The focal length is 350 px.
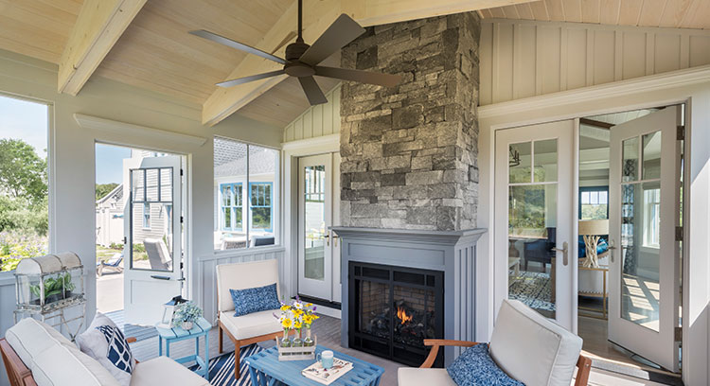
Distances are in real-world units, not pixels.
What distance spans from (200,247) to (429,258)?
2.72 meters

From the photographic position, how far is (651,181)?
3.07 meters

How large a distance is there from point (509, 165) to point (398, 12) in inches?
73.6

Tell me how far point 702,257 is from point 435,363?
222 cm

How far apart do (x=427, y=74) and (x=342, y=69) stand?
4.14 feet

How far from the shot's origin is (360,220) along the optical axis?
3.62 m

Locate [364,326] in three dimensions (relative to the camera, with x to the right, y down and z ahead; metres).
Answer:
(0.10, 1.37, 3.59)

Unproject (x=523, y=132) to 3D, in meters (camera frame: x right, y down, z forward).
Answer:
(1.64, -0.59, 3.42)

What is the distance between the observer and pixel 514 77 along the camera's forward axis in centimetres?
343

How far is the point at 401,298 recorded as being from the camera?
11.1 ft

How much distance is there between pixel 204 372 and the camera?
2.99 metres

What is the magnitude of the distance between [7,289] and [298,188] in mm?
3190

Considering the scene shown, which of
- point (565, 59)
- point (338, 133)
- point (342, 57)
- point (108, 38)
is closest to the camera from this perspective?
point (108, 38)

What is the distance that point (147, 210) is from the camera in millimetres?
4219

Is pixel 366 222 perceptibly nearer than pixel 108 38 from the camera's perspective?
No

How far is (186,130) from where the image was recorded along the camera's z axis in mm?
4051

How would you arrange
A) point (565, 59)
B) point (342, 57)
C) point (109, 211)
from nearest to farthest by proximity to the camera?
point (565, 59) < point (342, 57) < point (109, 211)

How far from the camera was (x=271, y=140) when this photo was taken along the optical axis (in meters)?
5.07

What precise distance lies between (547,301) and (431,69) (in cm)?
247

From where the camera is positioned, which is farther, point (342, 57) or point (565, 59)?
point (342, 57)

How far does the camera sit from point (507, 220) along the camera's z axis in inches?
137

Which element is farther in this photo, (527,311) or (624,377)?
(624,377)

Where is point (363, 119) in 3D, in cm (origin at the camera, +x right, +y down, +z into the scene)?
(9, -76, 365)
